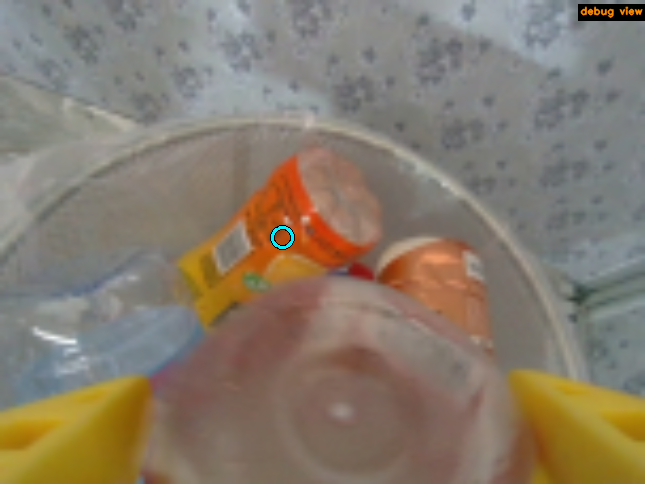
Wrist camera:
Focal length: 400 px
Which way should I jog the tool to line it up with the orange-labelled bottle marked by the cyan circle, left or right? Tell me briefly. Should be left.
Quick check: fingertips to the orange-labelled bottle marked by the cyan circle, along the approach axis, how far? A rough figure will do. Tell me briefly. The orange-labelled bottle marked by the cyan circle: 101 mm.
